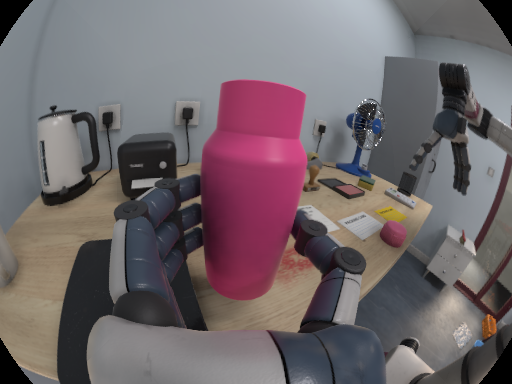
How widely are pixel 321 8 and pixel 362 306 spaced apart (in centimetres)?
189.8

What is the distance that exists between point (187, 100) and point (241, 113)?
56.0 cm

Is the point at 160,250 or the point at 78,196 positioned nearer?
the point at 160,250

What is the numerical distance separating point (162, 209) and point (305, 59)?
0.856 m

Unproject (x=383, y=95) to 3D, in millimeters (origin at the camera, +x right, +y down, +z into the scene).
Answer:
(960, -727, 953)

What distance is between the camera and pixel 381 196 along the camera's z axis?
56.1 centimetres

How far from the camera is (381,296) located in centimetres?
102.0

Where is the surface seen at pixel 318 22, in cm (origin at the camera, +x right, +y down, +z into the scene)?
(30.6, -82.9, 54.5)

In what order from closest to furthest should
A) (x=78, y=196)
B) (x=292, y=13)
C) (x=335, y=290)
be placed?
1. (x=335, y=290)
2. (x=78, y=196)
3. (x=292, y=13)

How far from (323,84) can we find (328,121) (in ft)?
0.659

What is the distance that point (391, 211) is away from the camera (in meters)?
0.442

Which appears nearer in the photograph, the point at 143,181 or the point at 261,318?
the point at 261,318

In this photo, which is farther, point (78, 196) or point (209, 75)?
point (209, 75)

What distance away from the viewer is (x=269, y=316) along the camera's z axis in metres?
0.161

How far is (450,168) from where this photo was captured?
41.13 inches

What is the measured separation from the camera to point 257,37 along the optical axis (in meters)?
0.499

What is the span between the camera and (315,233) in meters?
0.106

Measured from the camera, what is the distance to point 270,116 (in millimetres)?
80

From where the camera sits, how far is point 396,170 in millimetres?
983

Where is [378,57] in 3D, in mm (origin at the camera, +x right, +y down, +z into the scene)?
(890, -977, 802)

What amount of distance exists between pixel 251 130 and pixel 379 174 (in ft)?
4.591

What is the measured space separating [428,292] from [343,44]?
86.25 inches

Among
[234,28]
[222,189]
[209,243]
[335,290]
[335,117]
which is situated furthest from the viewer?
[335,117]
